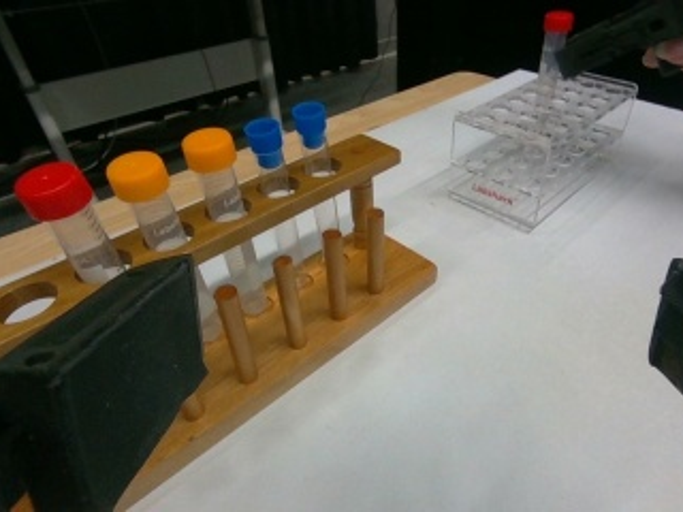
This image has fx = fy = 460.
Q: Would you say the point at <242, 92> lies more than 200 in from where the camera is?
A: No.
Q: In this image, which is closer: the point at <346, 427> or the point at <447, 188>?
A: point at <346, 427>
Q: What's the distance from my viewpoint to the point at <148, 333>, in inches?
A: 3.0
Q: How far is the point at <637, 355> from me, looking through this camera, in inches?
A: 9.7
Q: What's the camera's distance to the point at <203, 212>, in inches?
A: 9.2
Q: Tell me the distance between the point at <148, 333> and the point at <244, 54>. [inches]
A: 73.0
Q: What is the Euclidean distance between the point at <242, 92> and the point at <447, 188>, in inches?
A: 80.6
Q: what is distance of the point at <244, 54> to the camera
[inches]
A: 68.5
